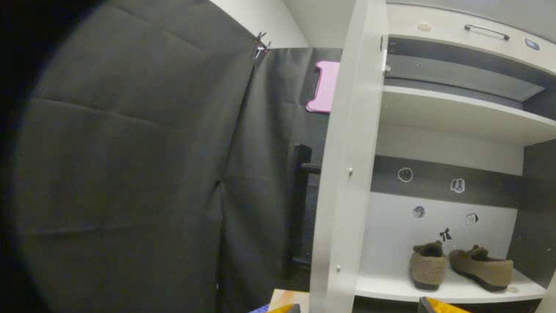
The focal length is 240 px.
Query: Tell me the distance from the viewpoint to the point at (241, 249). Answer in mm.
Result: 1090 mm
Query: Tell me the distance from the viewpoint to the point at (281, 178). Answer in mm.
Result: 1097 mm
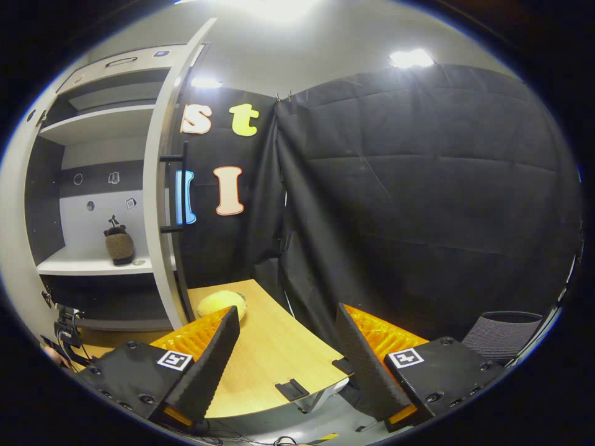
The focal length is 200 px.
Query: Tell me the distance from the viewpoint to the point at (206, 326). Answer in mm.
Result: 100 mm
Query: Tell me the distance from the viewpoint to the point at (171, 191). Answer in mm.
Result: 366 mm
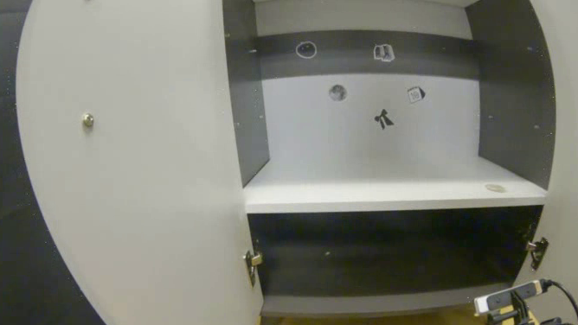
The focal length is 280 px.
Query: Tell me the distance from the viewpoint to the point at (240, 44). Answer in mm.
Result: 438 mm
Query: Tell me the distance from the viewpoint to the point at (287, 81). Answer in mm.
Result: 579 mm
